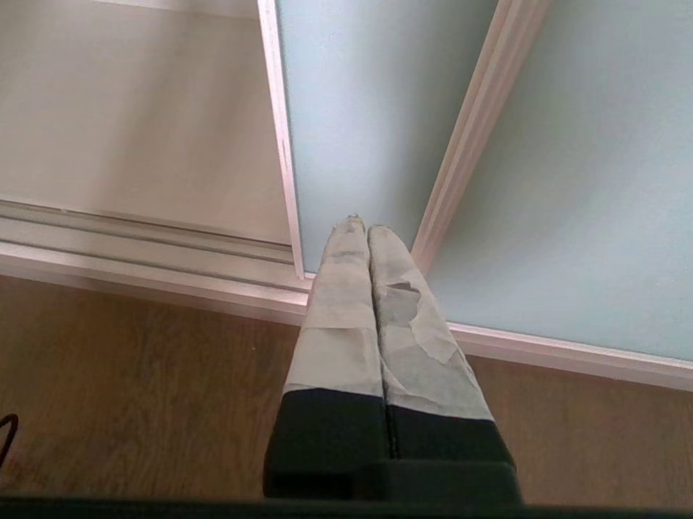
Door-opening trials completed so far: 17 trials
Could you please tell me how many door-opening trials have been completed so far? 17 trials
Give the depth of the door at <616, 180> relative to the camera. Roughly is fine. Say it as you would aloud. Thirty-seven centimetres
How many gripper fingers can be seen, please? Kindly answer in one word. Two
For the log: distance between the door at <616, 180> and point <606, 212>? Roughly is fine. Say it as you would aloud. Four centimetres
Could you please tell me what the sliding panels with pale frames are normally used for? They are normally used to open and close off a space such as a closet.
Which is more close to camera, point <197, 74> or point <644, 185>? Point <644, 185>
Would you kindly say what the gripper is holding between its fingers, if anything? The gripper doesn't appear to be holding anything between its fingers.
